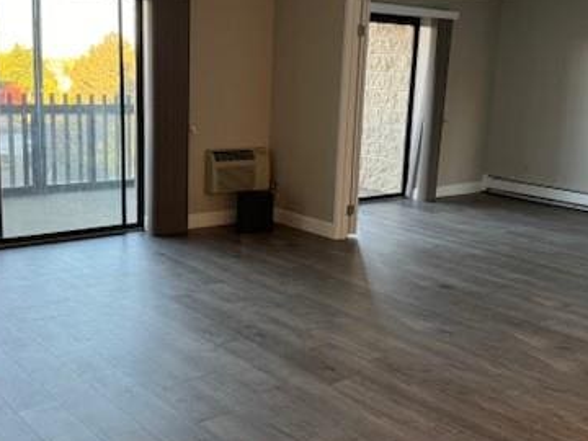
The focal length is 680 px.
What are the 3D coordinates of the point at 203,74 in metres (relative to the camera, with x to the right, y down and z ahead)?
(-0.78, -1.26, 5.83)

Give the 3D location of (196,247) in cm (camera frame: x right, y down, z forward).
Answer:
(-78, 21, 546)

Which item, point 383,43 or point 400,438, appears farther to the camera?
point 383,43

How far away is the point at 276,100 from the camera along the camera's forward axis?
6.28 m

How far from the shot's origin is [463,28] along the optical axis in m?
7.64

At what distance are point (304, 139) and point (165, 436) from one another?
379cm

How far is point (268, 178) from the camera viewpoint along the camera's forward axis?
6.35 metres

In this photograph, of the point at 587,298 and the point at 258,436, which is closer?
the point at 258,436

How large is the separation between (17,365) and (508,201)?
5999 mm

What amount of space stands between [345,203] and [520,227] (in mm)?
1837

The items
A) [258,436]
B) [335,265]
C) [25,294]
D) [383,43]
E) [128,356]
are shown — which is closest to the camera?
[258,436]

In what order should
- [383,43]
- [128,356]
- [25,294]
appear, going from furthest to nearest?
[383,43] → [25,294] → [128,356]

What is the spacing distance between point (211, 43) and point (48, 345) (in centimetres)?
324

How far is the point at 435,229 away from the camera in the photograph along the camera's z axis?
638cm

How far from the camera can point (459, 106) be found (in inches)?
310

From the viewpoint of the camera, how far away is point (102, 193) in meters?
5.64

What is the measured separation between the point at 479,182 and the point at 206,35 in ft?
13.5

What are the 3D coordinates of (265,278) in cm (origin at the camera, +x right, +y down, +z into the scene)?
(-20, 40, 472)

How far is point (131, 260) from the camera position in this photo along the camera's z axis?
5012mm

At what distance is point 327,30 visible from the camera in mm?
5695

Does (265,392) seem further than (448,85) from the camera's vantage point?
No

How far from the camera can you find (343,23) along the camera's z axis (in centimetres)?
553

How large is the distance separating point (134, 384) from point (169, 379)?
0.16 m
